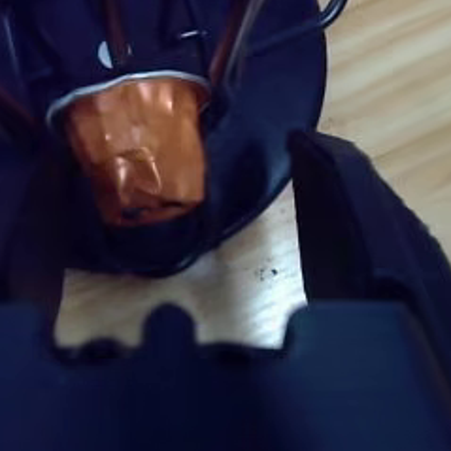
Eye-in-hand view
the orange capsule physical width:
2.6 centimeters.
